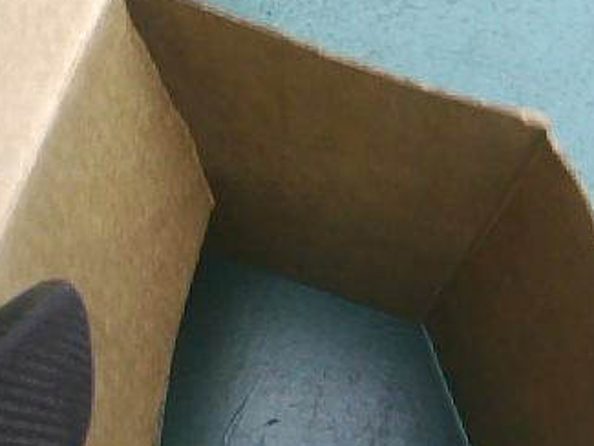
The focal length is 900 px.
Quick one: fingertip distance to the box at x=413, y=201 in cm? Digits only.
14.2

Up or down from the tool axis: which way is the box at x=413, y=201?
down

